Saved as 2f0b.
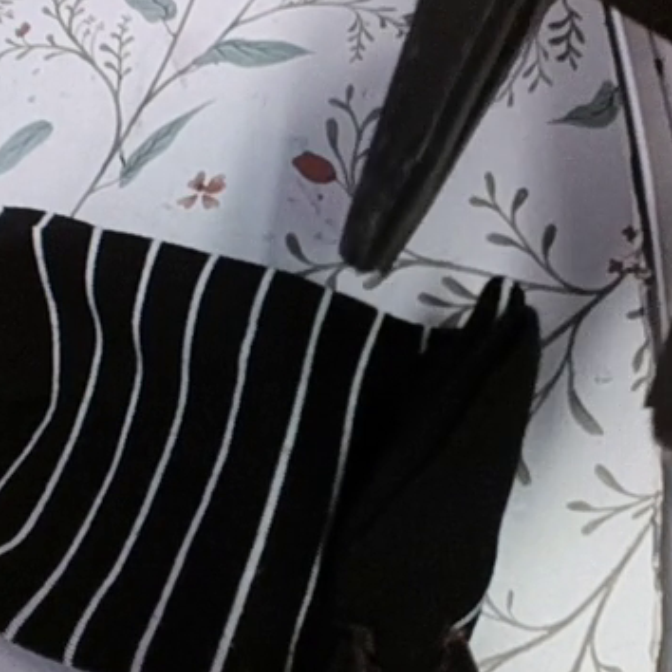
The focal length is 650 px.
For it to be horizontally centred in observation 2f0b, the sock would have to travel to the right.
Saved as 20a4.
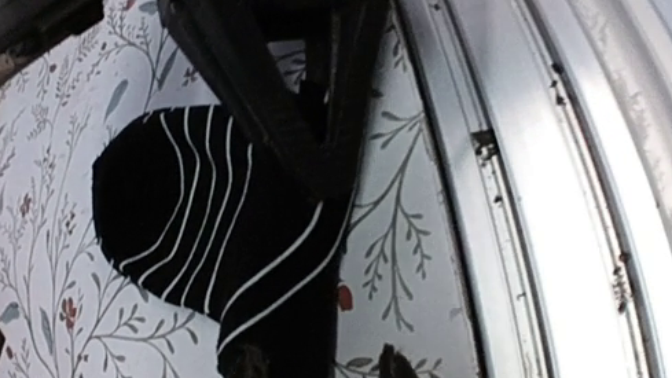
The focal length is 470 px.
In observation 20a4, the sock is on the left.
